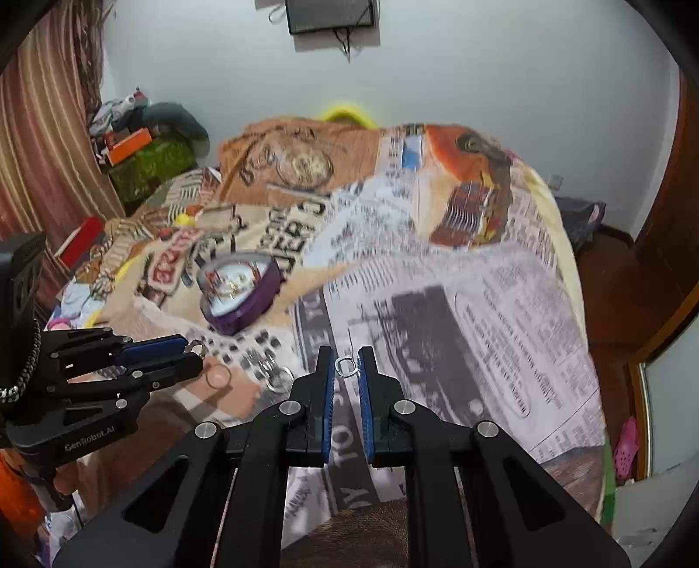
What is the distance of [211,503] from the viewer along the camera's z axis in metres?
0.05

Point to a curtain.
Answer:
[39, 166]

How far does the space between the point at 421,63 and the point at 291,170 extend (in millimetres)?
969

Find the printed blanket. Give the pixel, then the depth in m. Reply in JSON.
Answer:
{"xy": [459, 284], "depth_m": 0.249}

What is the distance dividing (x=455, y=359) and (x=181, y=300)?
32.7cm

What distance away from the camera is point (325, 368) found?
99mm

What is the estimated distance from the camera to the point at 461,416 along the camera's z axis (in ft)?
0.54

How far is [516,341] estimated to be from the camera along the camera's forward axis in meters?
0.20

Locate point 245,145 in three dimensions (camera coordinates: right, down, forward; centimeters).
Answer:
(-22.3, -33.3, 53.6)

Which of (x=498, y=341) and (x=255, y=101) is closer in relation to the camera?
(x=498, y=341)

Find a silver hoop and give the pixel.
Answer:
[275, 379]

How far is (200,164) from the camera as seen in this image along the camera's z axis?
154.2 cm

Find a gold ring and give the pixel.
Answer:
(219, 376)

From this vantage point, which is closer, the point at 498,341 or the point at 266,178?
the point at 498,341

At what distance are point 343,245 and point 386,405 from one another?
0.26m

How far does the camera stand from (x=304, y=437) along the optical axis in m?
0.07

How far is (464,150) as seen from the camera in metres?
0.51

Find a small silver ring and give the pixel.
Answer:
(345, 366)

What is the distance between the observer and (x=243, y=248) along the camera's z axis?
348mm

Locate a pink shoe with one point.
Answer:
(627, 446)

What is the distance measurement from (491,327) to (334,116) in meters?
1.32

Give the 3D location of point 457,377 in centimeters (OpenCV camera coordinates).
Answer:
(9.0, 6.9, 18.8)
